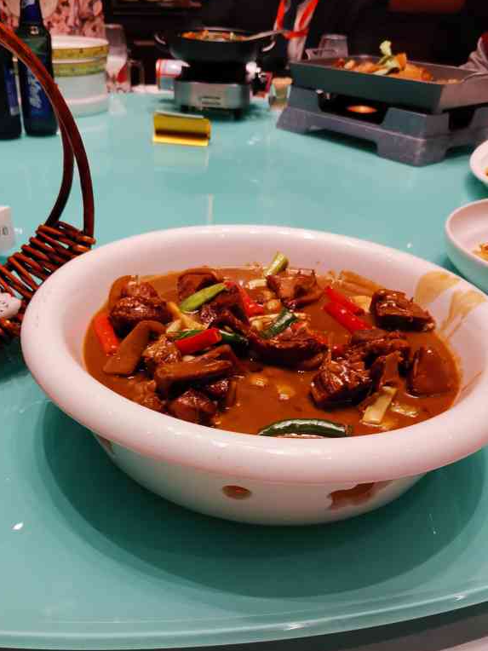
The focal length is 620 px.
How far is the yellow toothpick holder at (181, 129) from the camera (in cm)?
119.8
